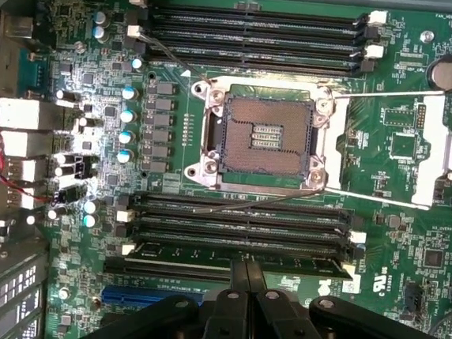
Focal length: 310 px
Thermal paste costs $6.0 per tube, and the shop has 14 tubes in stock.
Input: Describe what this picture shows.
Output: A black gripper is in front of a green computer motherboard with an exposed processor socket, black memory slots above and below it, and metal connectors along the left side.
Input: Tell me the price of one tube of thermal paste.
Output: One tube of thermal paste costs $6.0.
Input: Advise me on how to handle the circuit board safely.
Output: Hold it by the edges and avoid static.
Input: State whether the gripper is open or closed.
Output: The gripper looks closed, with its fingers together.
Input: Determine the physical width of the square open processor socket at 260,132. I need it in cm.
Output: Around 5.9 centimeters, I'd say.
